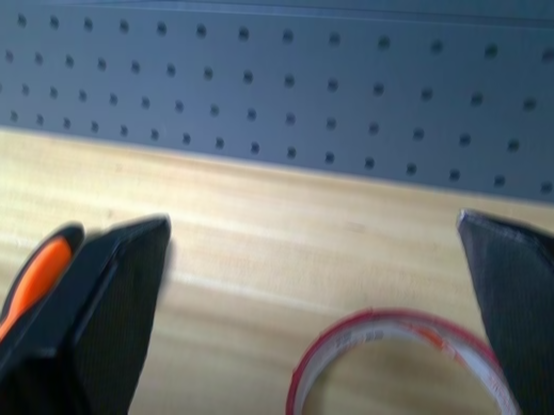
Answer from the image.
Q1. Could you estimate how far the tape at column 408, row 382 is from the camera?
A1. ~6.7 inches

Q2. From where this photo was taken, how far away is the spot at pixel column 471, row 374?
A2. ~6.7 inches

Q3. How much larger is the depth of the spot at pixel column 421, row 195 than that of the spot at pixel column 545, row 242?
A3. ~7.0 inches

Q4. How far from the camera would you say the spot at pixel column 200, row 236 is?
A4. ~9.5 inches

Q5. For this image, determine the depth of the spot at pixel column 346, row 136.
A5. ~10.1 inches

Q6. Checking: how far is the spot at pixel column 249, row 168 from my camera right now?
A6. ~11.2 inches

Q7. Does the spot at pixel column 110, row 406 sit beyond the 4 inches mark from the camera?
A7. no

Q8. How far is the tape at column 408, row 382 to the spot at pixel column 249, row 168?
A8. ~6.6 inches

